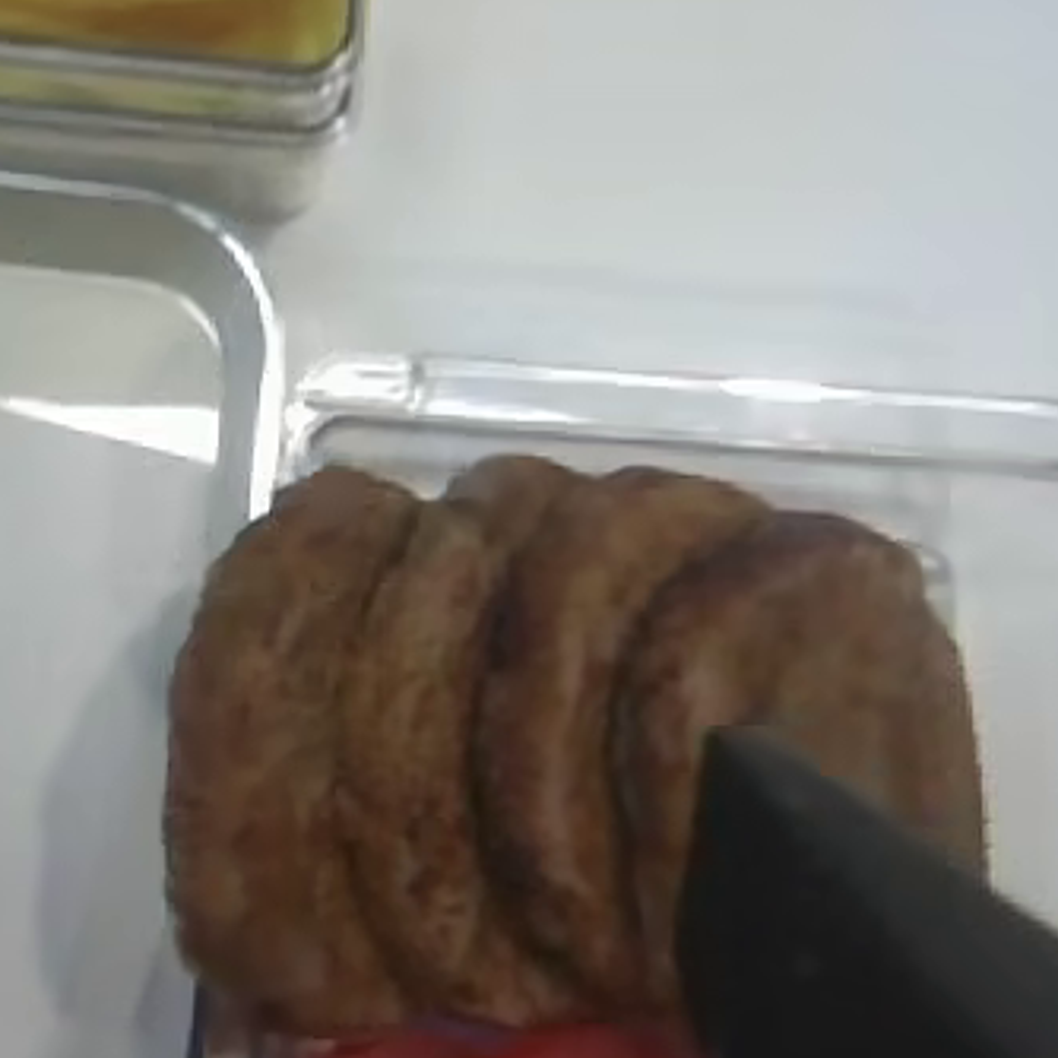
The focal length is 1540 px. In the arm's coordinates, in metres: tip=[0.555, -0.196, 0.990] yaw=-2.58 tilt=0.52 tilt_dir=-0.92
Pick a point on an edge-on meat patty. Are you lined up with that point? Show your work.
Edge-on meat patty: at (261, 898)
Where the gripper would land: (346, 798)
Error right in the picture ≈ -0.012 m
Error up in the picture ≈ -0.013 m
Picture right, in the arm's axes = (cos(yaw), sin(yaw)) = (cos(-2.58), sin(-2.58)) = (-0.846, -0.533)
Picture up, in the arm's axes = (-sin(yaw), cos(yaw)) = (0.533, -0.846)
Move = error right · picture right + error up · picture up = -0.012 · (-0.846, -0.533) + (-0.013) · (0.533, -0.846) = (0.003, 0.017) m
Goal = tip + move = (0.555, -0.196) + (0.003, 0.017) = (0.558, -0.179) m
Distance to move = √(0.003² + 0.017²) = 0.017 m
Lined up (within 0.02 m)? 0.017 < 0.02, so yes
